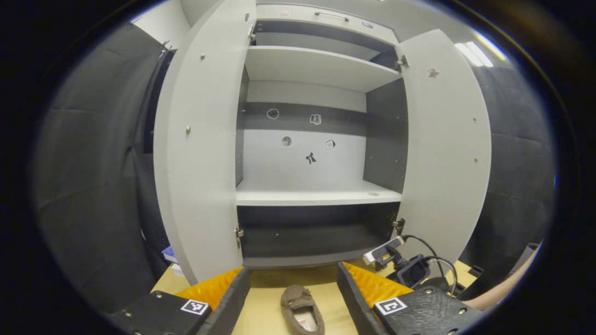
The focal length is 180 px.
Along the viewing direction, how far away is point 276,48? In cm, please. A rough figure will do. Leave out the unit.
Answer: 39
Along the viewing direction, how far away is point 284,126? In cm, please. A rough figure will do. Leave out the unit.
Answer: 64
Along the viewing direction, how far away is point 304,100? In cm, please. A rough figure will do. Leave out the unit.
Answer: 64
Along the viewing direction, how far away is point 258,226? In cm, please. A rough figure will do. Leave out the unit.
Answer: 65
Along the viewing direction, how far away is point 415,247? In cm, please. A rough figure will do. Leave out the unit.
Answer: 40
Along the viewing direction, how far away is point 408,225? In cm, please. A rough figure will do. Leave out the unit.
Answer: 45
